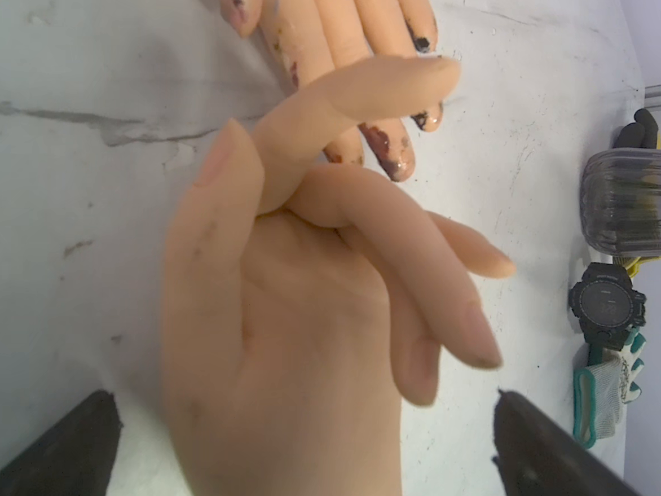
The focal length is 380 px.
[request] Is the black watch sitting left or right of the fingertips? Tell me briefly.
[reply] Confirmed: right.
